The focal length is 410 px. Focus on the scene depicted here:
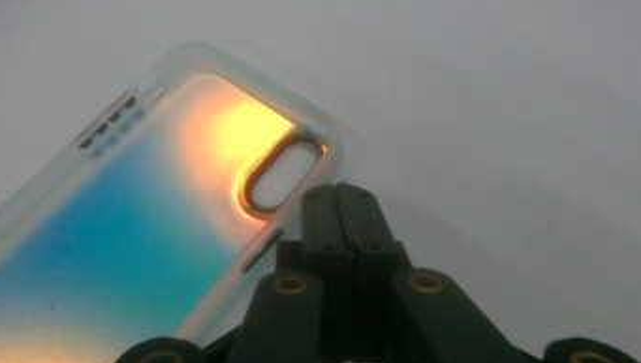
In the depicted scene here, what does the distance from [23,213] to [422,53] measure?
148mm

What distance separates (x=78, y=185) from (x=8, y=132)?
0.131 feet

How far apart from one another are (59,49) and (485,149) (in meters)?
0.167

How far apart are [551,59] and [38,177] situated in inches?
7.14

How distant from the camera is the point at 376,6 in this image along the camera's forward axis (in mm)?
158

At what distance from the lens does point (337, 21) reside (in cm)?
15.7

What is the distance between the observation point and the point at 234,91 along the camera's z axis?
0.484 ft

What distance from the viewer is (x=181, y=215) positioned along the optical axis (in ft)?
0.426

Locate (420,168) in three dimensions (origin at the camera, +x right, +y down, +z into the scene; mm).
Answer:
(31, -4, 130)

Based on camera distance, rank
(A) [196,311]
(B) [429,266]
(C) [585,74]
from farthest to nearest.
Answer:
(C) [585,74] → (B) [429,266] → (A) [196,311]

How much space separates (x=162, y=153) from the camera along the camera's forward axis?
0.139 meters

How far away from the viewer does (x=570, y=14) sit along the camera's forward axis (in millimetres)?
150

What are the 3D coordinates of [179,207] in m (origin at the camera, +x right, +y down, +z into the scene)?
(-0.046, 0.009, 0.131)

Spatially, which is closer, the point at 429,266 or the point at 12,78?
the point at 429,266

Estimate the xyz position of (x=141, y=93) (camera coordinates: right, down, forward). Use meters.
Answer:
(-0.067, -0.033, 0.150)

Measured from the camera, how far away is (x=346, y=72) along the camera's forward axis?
147 millimetres

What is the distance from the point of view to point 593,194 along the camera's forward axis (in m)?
0.123

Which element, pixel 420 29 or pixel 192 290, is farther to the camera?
pixel 420 29

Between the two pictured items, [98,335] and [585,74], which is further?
[585,74]

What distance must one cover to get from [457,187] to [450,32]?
0.060 metres

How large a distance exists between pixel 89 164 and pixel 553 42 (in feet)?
0.547

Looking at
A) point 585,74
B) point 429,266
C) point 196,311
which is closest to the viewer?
point 196,311

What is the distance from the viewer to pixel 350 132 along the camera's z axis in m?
0.137
